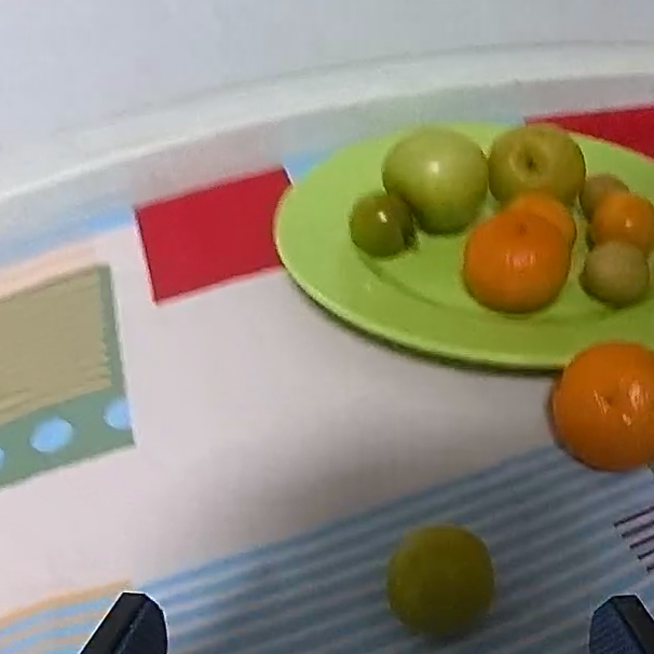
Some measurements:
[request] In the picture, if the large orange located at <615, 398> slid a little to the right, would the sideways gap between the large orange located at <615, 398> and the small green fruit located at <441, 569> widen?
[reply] Yes.
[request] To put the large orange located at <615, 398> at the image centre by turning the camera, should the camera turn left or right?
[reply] Right.
